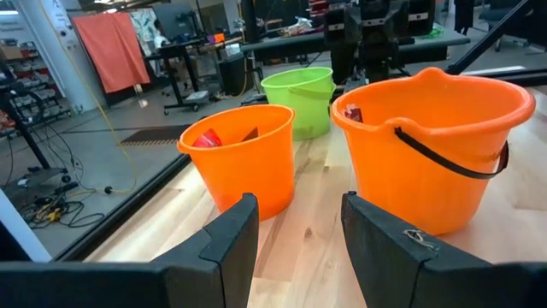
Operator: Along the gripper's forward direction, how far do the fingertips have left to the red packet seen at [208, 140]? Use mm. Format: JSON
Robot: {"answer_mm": 269}
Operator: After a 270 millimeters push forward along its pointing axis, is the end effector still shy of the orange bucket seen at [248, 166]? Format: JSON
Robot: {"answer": false}
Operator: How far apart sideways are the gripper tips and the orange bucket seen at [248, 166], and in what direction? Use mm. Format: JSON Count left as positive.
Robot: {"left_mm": 42}
